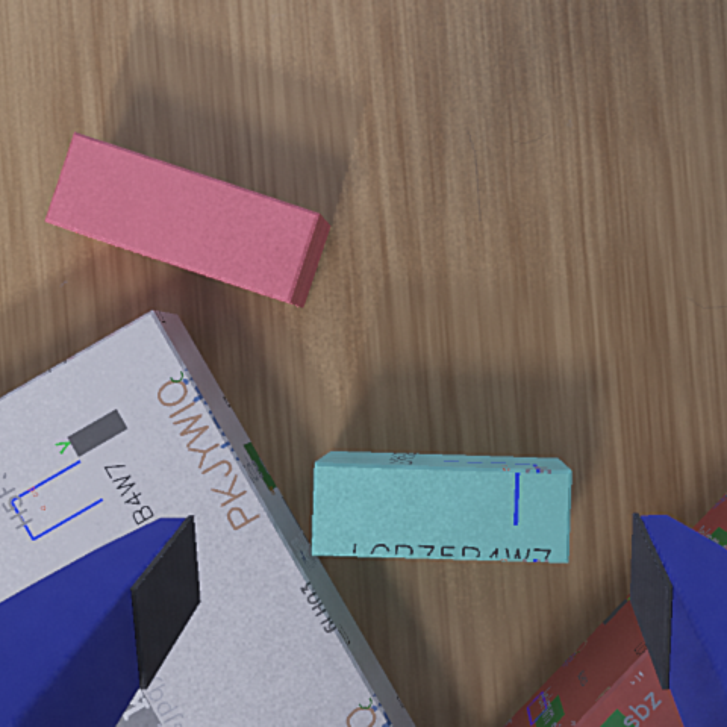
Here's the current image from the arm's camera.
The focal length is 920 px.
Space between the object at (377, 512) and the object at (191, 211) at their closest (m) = 0.039
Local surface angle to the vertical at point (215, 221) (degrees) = 90
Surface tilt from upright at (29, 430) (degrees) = 90
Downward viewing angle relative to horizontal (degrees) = 84
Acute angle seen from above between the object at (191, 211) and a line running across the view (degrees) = 18
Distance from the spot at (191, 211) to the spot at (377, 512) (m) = 0.086
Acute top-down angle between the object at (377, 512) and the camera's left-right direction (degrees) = 2
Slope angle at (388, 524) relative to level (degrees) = 0
